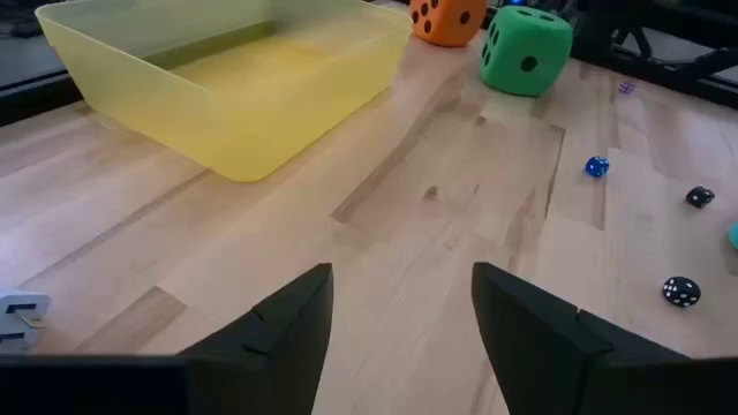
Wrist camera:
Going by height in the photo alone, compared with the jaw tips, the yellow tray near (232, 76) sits higher.
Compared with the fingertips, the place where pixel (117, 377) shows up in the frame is lower.
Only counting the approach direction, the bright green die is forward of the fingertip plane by 34 centimetres.
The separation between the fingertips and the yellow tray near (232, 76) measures 33 centimetres.
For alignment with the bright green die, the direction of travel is right.
